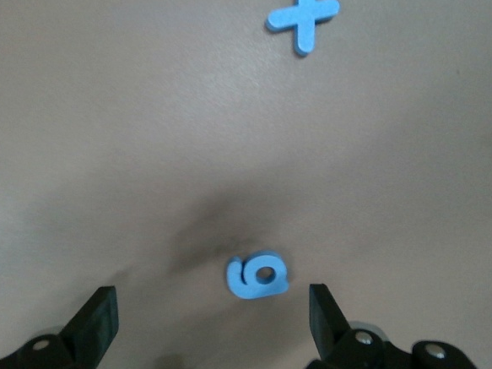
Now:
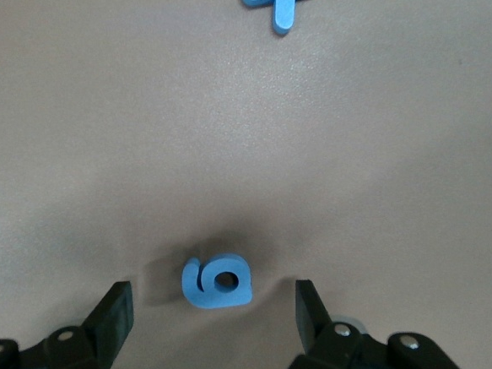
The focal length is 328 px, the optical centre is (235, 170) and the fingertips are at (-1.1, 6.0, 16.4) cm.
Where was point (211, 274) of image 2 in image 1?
[252, 270]
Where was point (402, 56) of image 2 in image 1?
[408, 70]
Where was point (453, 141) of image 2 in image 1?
[453, 141]
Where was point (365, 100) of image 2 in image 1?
[377, 110]
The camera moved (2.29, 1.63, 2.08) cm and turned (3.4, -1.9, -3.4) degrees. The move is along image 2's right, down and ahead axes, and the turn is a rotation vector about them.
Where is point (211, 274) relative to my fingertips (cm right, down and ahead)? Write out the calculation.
Match in image 1: (252, 270)
Lens distortion: small
Without the rotation = (252, 270) rotated by (-3.4, 1.9, 3.4) degrees = (257, 293)
Parallax in x = 257 - 211 = 46 px
Pixels from centre = 257 - 235 = 22 px
Depth = (focal length * move right - pixels from centre * move ahead) / parallax = (328 * 2.29 - 22 * 2.08) / 46 = (751.12 - 45.76) / 46 = 705.36 / 46 = 15.3 cm
Right of the camera = (x - centre x) * depth / focal length = (211 - 235) * 15.3 / 328 = -1.1 cm
Down from the camera = (y - centre y) * depth / focal length = (274 - 170) * 15.3 / 328 = 4.9 cm
From the fingertips = (right, down, depth) - fingertips = (-1.1, 4.9, 15.3) - (-1.1, 6.0, 16.4) = (0.0, -1.1, -1.1) cm
Between the fingers? maybe
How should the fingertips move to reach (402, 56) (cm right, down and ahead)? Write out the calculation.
Match in image 1: (408, 70)
Lens distortion: small
Without the rotation = (408, 70) rotated by (-3.4, 1.9, 3.4) degrees = (424, 100)
Parallax in y = 100 - 56 = 44 px
Pixels from centre = 100 - 170 = -70 px
Depth = (focal length * move down - pixels from centre * move ahead) / parallax = (328 * 1.63 - (-70) * 2.08) / 44 = (534.64 - (-145.6)) / 44 = 680.24 / 44 = 15.5 cm
Right of the camera = (x - centre x) * depth / focal length = (402 - 235) * 15.5 / 328 = 7.9 cm
Down from the camera = (y - centre y) * depth / focal length = (56 - 170) * 15.5 / 328 = -5.4 cm
From the fingertips = (right, down, depth) - fingertips = (7.9, -5.4, 15.5) - (-1.1, 6.0, 16.4) = (9.0, -11.4, -0.9) cm
Between the fingers? no
